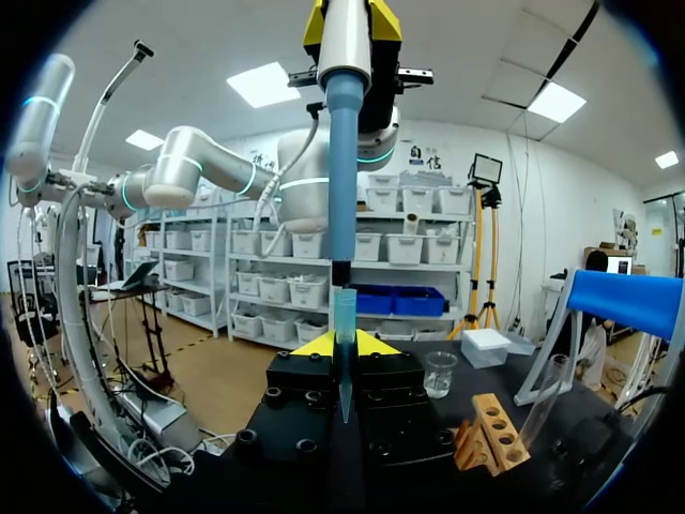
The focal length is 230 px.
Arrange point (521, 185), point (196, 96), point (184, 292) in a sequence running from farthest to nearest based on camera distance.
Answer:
point (184, 292) > point (521, 185) > point (196, 96)

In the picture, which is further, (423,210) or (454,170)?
(454,170)

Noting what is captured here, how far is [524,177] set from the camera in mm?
2032

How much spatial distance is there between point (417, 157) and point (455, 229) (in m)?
1.11

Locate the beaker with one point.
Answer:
(439, 375)

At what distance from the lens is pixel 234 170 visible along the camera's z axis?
513 millimetres

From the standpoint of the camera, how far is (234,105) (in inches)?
78.76

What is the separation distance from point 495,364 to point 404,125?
8.544 ft

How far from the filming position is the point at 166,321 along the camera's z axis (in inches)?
87.59

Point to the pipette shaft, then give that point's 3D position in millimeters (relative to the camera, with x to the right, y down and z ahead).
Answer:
[343, 160], at (-2, -35, 83)

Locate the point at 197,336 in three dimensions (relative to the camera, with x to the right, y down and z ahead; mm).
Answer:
(-1720, 991, 2041)

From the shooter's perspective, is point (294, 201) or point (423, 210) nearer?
point (294, 201)

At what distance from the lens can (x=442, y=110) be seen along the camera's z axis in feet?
6.58

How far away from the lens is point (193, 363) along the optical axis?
148.3 cm

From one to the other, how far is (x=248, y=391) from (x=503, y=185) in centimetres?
320.8

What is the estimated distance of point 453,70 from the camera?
134.3 cm

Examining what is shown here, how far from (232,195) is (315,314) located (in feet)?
5.04

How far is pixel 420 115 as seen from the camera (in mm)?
2176

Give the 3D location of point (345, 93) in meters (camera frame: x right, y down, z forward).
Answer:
(-0.001, -0.064, 0.077)
